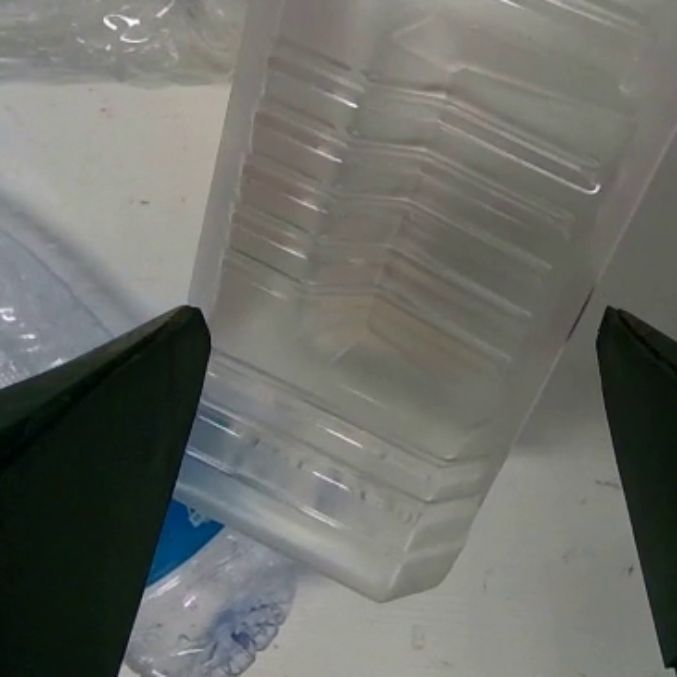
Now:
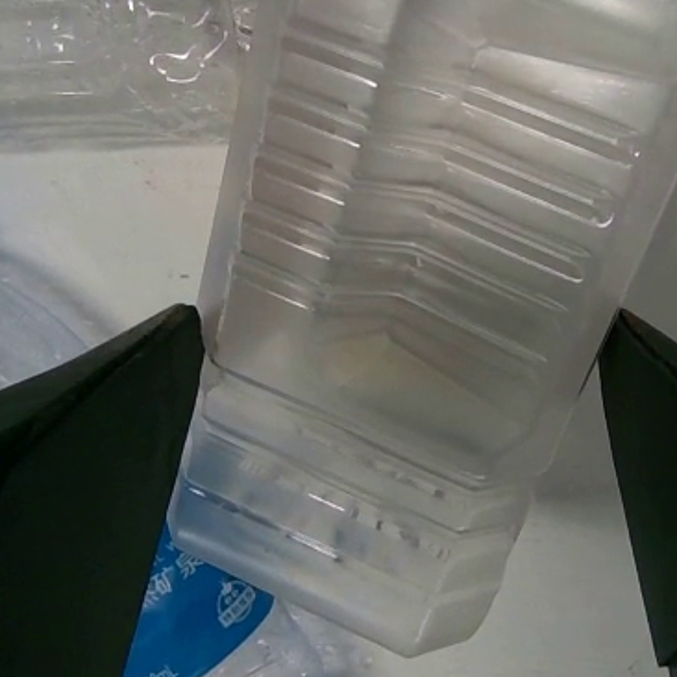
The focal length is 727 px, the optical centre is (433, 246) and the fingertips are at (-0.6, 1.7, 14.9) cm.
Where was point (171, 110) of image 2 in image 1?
[123, 60]
